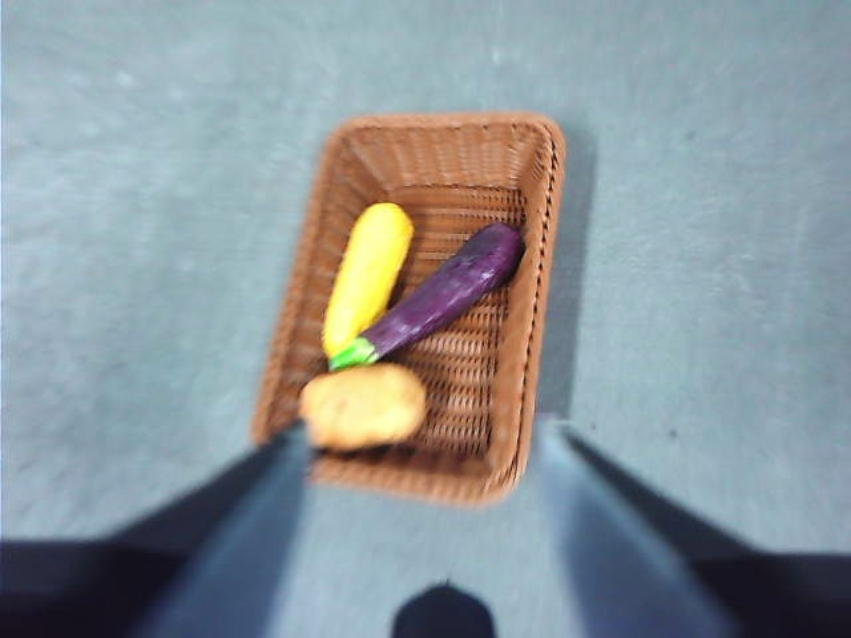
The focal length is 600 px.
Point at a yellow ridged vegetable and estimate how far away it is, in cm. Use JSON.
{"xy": [379, 239], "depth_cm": 45.8}
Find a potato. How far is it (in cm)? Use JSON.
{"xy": [362, 406], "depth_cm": 40.0}
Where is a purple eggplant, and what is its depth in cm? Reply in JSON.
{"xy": [486, 259], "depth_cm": 43.8}
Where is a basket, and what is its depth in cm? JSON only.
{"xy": [462, 172], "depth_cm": 50.0}
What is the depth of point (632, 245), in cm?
47.4
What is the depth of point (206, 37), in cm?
65.6
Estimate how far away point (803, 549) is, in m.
0.38
